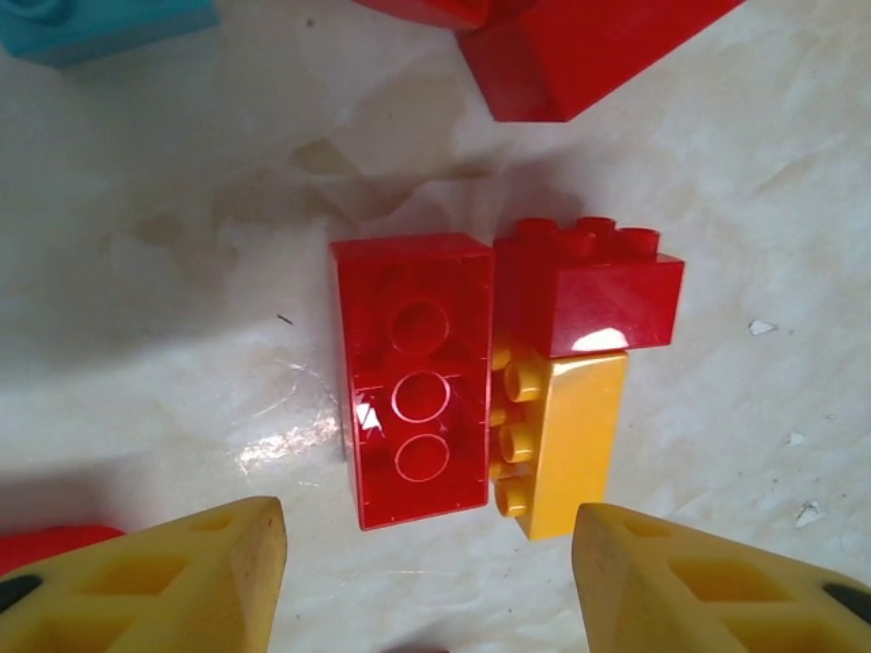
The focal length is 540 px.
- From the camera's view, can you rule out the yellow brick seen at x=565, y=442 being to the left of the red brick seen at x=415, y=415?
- Yes
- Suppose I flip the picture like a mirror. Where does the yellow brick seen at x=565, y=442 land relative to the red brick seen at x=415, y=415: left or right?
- Left
